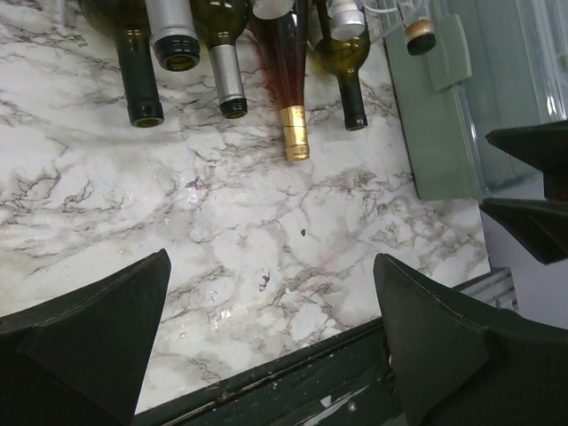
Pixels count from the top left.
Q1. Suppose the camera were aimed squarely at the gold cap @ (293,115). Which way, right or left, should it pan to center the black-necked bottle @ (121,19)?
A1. left

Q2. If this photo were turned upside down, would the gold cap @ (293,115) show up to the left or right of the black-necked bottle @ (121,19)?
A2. left

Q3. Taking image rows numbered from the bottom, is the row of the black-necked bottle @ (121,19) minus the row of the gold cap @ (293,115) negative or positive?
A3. positive

